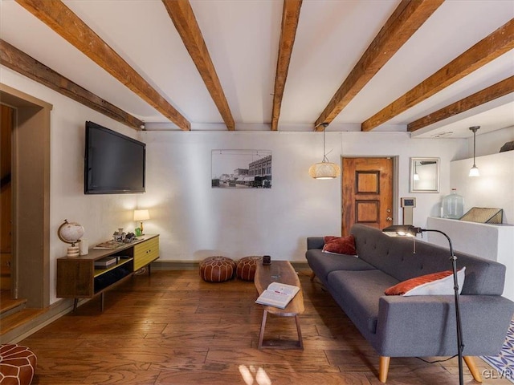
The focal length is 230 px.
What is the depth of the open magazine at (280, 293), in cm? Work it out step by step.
Edges: (255, 302), (299, 288)
Physical size ≈ 42.1 cm
Apparent size = √((299 - 255)² + (302 - 288)²) = 46 px
Distance from the camera = focal length · physical size / apparent size = 230 · 42.1 / 46 = 210.5 cm
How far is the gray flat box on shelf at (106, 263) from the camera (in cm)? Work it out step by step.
Edges: (94, 267), (119, 259)
Physical size ≈ 30.9 cm
Apparent size = √((119 - 94)² + (267 - 259)²) = 26 px
Distance from the camera = focal length · physical size / apparent size = 230 · 30.9 / 26 = 273.3 cm
